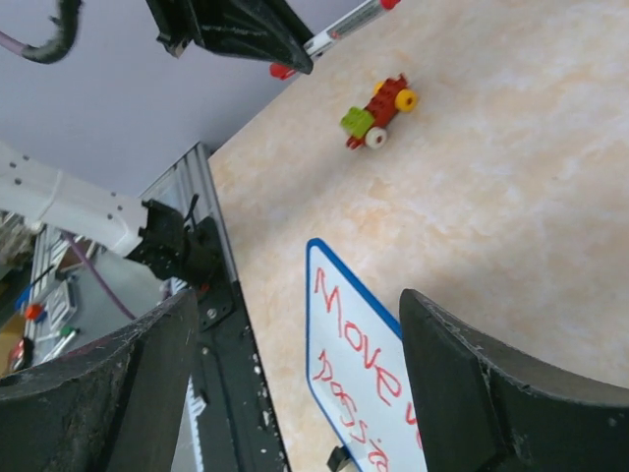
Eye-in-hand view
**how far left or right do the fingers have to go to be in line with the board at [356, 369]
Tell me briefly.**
0.039 m right to line up with the board at [356, 369].

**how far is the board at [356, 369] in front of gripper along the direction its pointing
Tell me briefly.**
0.057 m.

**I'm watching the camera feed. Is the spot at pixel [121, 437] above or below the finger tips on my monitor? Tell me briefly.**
The spot at pixel [121, 437] appears below the finger tips in the 2D image.

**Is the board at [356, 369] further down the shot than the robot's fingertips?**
Yes.

